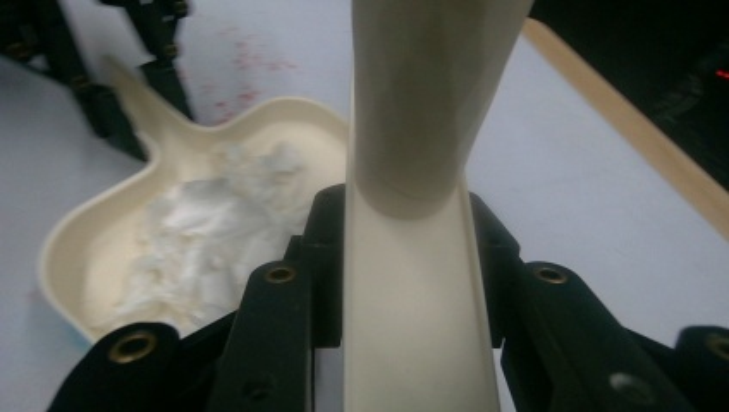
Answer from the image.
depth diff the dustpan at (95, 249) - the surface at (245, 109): -0.080 meters
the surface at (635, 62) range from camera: 1.354 meters
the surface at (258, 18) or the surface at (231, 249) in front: The surface at (231, 249)
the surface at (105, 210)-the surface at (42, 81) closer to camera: The surface at (105, 210)
